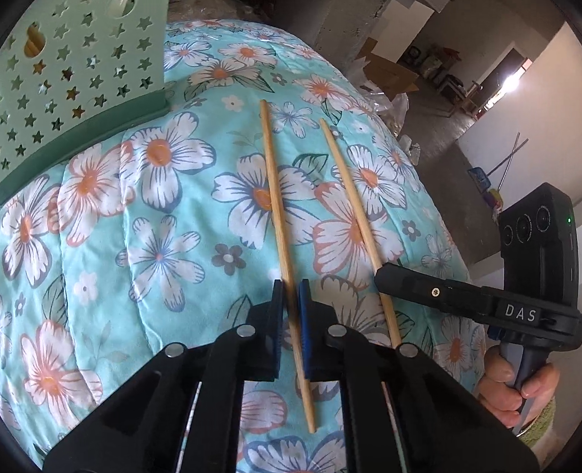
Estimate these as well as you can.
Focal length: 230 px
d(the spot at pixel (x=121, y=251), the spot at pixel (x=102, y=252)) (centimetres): 1.2
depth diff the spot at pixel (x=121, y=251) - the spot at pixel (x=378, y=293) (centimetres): -4.0
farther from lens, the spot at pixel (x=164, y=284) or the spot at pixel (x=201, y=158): spot at pixel (x=201, y=158)
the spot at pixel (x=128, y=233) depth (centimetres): 10.4
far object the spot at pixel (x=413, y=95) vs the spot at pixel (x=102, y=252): spot at pixel (x=413, y=95)
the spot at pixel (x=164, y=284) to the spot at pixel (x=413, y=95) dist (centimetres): 282.4
